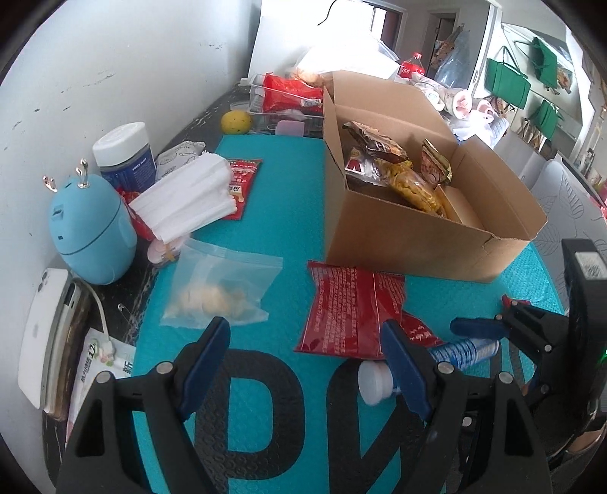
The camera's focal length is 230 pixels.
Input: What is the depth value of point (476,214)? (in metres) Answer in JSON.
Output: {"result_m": 0.273}
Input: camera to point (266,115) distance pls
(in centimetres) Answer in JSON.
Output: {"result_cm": 36.8}
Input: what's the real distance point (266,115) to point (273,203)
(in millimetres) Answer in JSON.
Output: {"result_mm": 221}
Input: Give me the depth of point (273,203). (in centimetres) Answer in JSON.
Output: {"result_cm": 26.9}
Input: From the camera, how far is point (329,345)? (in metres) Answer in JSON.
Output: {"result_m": 0.137}
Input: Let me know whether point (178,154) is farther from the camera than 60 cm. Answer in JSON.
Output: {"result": false}
